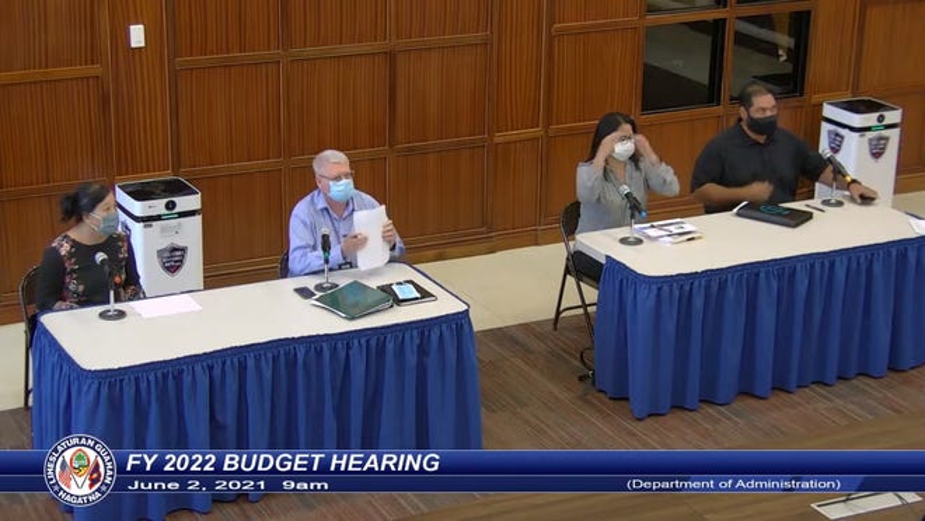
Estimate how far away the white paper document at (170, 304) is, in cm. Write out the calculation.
Edge pixels: (134, 310), (196, 301)
Physical size ≈ 27.4 cm
Apparent size = sqrt((196 - 134)^2 + (310 - 301)^2) = 63 px
Focal length ≈ 1530 px
Depth = focal length * physical size / apparent size = 1530 * 27.4 / 63 = 665.4 cm
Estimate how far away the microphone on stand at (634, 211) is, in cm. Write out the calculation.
Edge pixels: (626, 185), (627, 245)
Physical size ≈ 30.0 cm
Apparent size = sqrt((627 - 626)^2 + (245 - 185)^2) = 60 px
Depth = focal length * physical size / apparent size = 1530 * 30.0 / 60 = 765.0 cm
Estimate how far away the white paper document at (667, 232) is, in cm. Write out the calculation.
Edge pixels: (638, 235), (697, 227)
Physical size ≈ 30.3 cm
Apparent size = sqrt((697 - 638)^2 + (235 - 227)^2) = 60 px
Depth = focal length * physical size / apparent size = 1530 * 30.3 / 60 = 772.6 cm
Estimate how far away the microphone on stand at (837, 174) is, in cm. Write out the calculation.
Edge pixels: (831, 153), (832, 207)
Physical size ≈ 29.2 cm
Apparent size = sqrt((832 - 831)^2 + (207 - 153)^2) = 54 px
Depth = focal length * physical size / apparent size = 1530 * 29.2 / 54 = 827.3 cm
